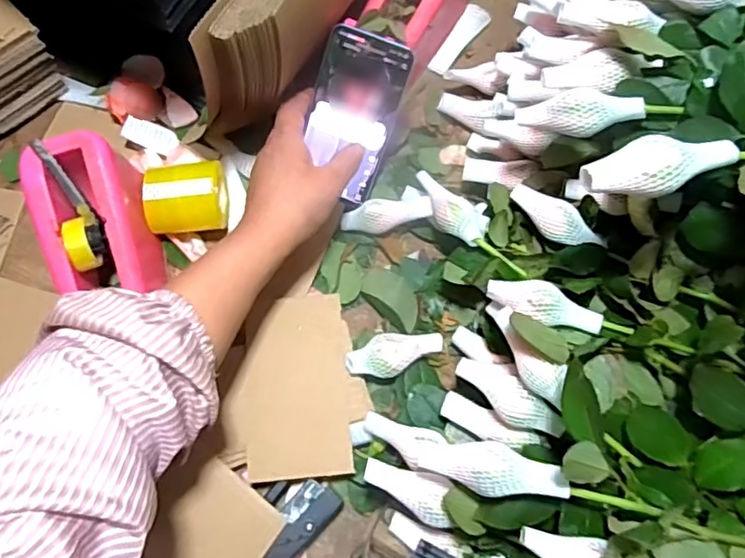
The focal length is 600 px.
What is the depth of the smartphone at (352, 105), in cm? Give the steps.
Edges: (392, 39), (341, 202)
Real size parallel to the image plane ~ 14.8 cm
Apparent size = sqrt((392 - 341)**2 + (202 - 39)**2) = 171 px
Distance from the camera = focal length * real size / apparent size = 600 * 14.8 / 171 = 51.9 cm
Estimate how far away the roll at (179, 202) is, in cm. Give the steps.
Edges: (141, 198), (227, 198)
Real size parallel to the image plane ~ 7.4 cm
Apparent size = 227 - 141 = 86 px
Distance from the camera = focal length * real size / apparent size = 600 * 7.4 / 86 = 51.6 cm
